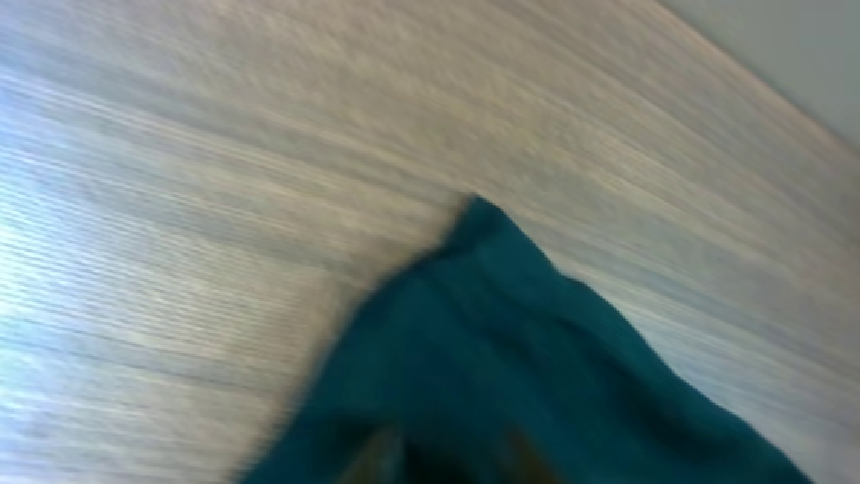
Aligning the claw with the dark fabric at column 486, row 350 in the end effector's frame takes 15 millimetres to the right and 61 millimetres down.
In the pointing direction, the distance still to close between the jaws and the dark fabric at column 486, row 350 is 120 millimetres.
